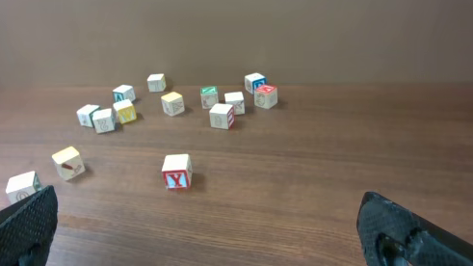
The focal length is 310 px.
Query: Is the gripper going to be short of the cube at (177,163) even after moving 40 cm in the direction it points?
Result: nope
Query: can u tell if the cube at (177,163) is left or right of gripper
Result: left
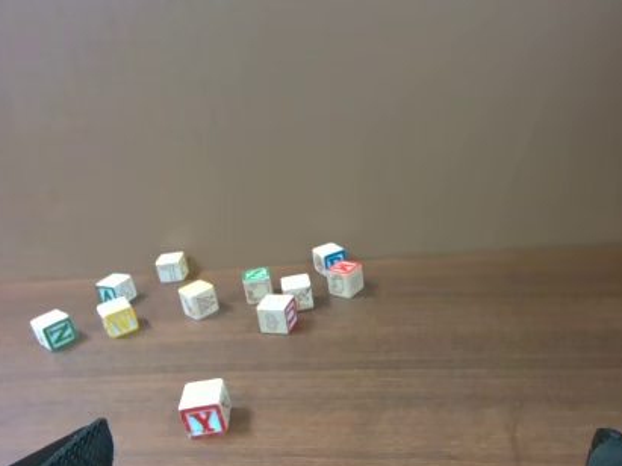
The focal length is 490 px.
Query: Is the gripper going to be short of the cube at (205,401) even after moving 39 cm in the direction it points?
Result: nope
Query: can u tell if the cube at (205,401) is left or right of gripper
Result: left
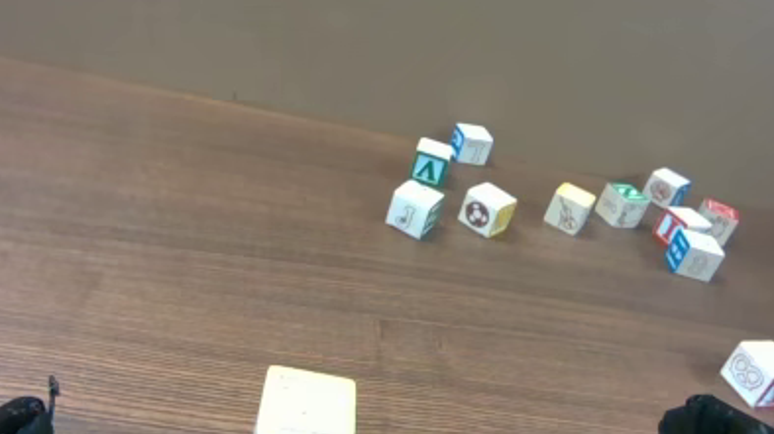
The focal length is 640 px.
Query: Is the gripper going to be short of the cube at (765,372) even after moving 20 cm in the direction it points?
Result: yep
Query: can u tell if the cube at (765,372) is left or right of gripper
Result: right
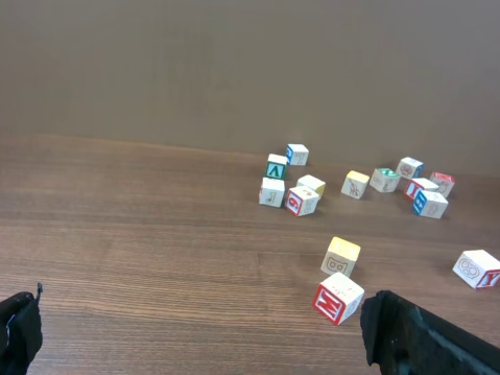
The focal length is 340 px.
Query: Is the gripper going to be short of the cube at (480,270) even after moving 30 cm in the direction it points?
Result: nope
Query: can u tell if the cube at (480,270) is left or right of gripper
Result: right
